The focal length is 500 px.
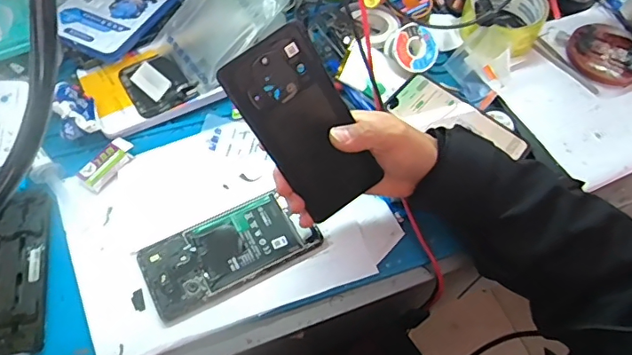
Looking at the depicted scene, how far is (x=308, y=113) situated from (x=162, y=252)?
0.643 feet

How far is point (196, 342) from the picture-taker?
1.439 feet

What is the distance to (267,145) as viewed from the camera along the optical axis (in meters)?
0.396

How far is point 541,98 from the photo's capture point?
0.573 meters

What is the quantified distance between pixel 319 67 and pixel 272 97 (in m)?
0.043

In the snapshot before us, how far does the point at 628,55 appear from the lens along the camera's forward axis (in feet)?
1.924

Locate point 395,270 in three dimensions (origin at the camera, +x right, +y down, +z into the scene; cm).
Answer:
(7.6, 8.9, 48.1)

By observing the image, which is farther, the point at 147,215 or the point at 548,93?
the point at 548,93

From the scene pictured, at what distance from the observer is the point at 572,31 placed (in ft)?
1.983

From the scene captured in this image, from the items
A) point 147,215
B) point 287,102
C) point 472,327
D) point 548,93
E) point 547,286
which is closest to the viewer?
point 287,102

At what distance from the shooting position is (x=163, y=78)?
1.746ft

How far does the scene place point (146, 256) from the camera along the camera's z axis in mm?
465

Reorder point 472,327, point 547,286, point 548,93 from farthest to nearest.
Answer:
point 472,327 > point 548,93 > point 547,286

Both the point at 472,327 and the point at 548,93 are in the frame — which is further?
the point at 472,327

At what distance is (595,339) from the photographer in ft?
1.356

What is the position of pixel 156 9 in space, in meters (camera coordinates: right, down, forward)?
(-0.179, -0.189, 0.561)

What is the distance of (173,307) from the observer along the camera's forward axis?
0.444 meters

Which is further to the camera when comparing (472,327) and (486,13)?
(472,327)

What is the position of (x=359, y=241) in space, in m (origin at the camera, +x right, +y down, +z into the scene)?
(0.043, 0.063, 0.490)

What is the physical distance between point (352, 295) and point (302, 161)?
0.468 ft

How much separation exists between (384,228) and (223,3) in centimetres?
28.7

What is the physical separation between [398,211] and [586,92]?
275 millimetres

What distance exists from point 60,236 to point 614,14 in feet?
2.246
